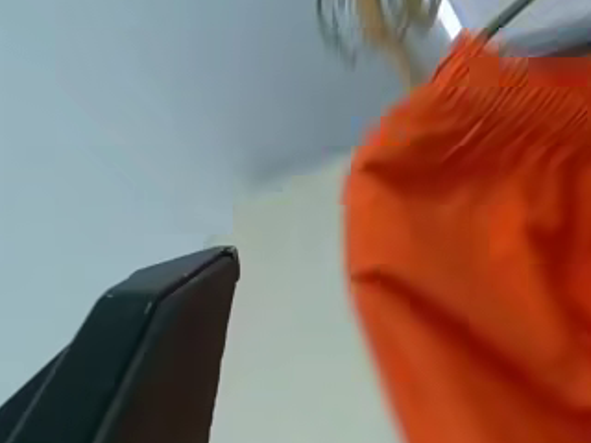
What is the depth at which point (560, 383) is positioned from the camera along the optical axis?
23.8cm

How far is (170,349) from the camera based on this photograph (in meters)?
0.079

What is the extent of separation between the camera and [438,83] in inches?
8.79

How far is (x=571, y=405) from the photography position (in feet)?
0.792

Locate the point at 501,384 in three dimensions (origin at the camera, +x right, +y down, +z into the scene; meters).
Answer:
(0.066, 0.053, 0.226)

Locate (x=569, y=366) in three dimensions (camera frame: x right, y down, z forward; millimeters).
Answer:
(95, 51, 241)

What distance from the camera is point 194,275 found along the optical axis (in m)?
0.092

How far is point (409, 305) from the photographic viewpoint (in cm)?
22.0

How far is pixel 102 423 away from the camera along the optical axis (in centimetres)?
6.8

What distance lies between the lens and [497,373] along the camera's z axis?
227 millimetres

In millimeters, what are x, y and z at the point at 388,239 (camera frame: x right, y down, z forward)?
(29, 6, 225)

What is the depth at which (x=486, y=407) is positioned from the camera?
220mm
